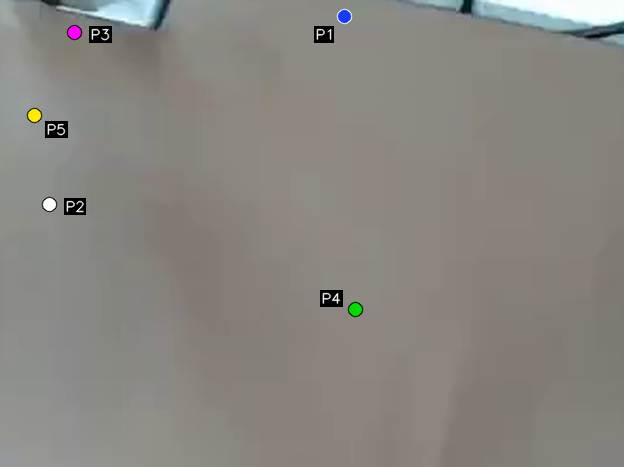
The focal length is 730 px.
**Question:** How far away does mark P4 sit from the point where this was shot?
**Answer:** About 275 millimetres.

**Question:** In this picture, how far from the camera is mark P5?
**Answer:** About 296 millimetres.

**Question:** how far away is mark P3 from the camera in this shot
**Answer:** About 306 millimetres.

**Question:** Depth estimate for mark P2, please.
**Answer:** About 285 millimetres.

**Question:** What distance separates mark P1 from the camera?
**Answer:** About 310 millimetres.

